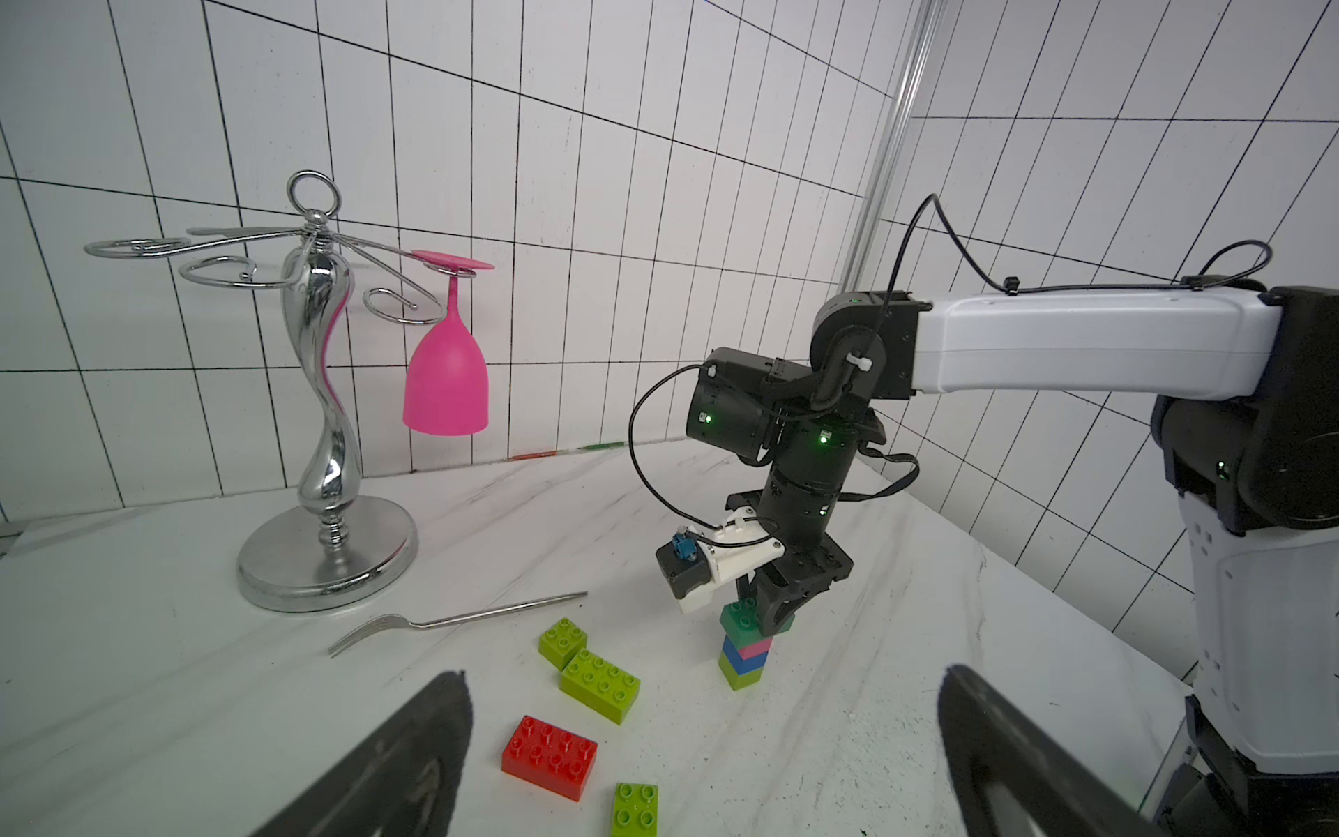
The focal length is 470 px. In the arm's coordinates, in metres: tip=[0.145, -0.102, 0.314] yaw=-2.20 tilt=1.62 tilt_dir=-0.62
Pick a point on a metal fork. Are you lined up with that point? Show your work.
Metal fork: pixel (392, 620)
Where the gripper would land, going straight down: below the image
Offset right in the image ≈ -0.213 m
Offset up in the image ≈ 0.257 m
Image right, in the arm's axes = (cos(yaw), sin(yaw)) = (cos(-2.20), sin(-2.20)) = (-0.589, -0.808)
Image up, in the arm's axes = (-sin(yaw), cos(yaw)) = (0.808, -0.589)
Move = offset right × image right + offset up × image up = -0.213 × (-0.589, -0.808) + 0.257 × (0.808, -0.589) = (0.333, 0.021) m
Target = tip + move = (0.145, -0.102) + (0.333, 0.021) = (0.478, -0.081) m
Length of the move = √(0.333² + 0.021²) = 0.334 m
Lined up (within 0.02 m)? 0.334 ≥ 0.02, so no
